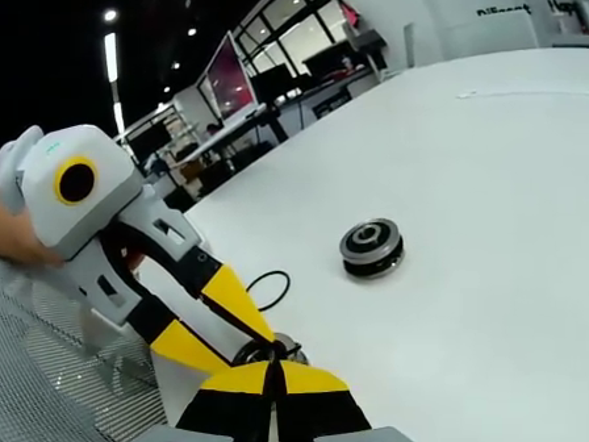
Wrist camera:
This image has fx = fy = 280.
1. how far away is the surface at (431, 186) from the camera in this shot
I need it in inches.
8.9 inches
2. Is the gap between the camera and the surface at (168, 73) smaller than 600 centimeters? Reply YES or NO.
YES
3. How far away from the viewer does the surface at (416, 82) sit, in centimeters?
68.5 centimeters
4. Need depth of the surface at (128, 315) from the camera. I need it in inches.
4.9 inches
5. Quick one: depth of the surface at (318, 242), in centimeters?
24.0 centimeters
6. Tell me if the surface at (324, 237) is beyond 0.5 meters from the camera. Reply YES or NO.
NO
